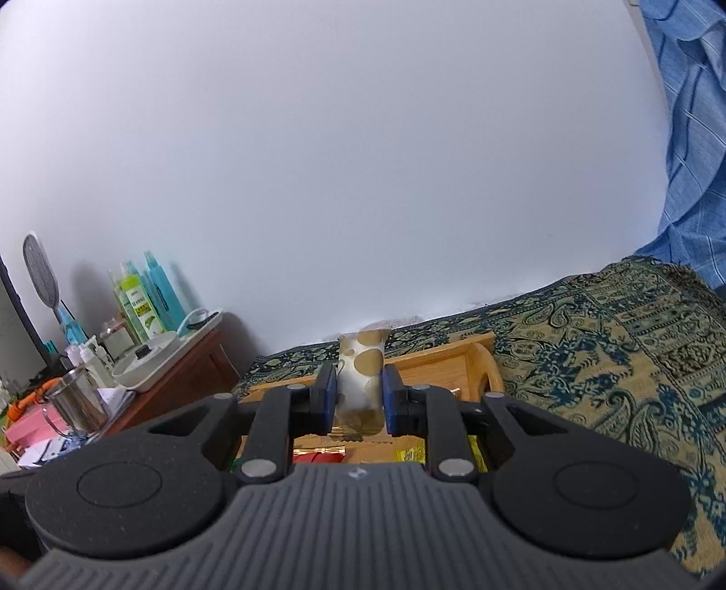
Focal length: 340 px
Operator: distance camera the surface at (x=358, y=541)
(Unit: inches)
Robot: It's 1.6 in away.
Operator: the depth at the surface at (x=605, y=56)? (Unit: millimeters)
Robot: Looks like 370 mm.
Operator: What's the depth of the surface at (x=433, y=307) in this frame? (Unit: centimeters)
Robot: 63.3 cm from the camera.
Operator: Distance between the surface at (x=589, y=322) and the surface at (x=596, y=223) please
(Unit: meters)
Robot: About 0.249 m, straight-line.
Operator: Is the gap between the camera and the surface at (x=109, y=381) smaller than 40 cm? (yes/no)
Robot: no
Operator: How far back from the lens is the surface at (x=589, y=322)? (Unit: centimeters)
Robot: That's 36.9 cm.
